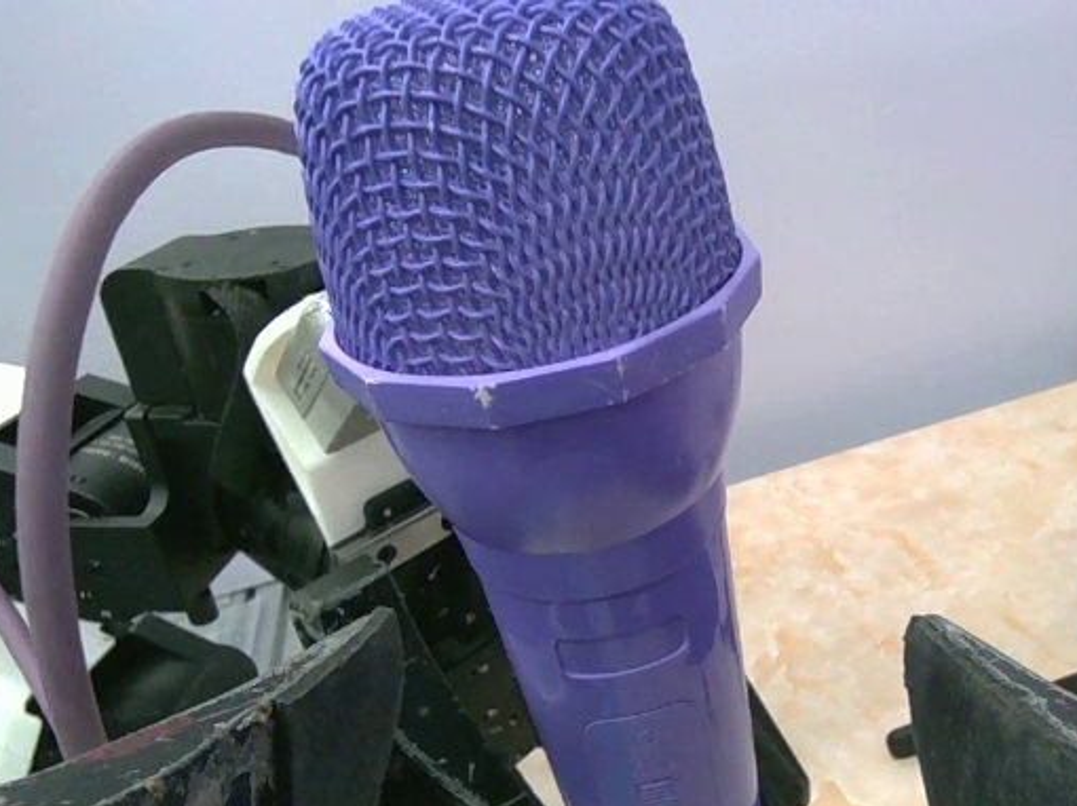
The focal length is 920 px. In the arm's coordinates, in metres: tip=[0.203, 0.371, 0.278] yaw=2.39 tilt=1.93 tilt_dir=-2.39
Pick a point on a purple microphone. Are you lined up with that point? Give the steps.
Purple microphone: pixel (537, 254)
Spot straight below the gripper: (654, 638)
Error right in the picture: about -0.004 m
Error up in the picture: about -0.008 m (measured parallel to the ground, though from here the point appears above the landing spot)
Picture right, in the arm's axes = (cos(yaw), sin(yaw)) = (cos(2.39), sin(2.39)) = (-0.731, 0.683)
Picture up, in the arm's axes = (-sin(yaw), cos(yaw)) = (-0.683, -0.731)
Move = error right * picture right + error up * picture up = -0.004 * (-0.731, 0.683) + (-0.008) * (-0.683, -0.731) = (0.008, 0.003) m
Goal = tip + move = (0.203, 0.371) + (0.008, 0.003) = (0.211, 0.374) m
Distance to move = sqrt(0.008^2 + 0.003^2) = 0.009 m
Lined up (within 0.02 m)? 0.009 < 0.02, so yes
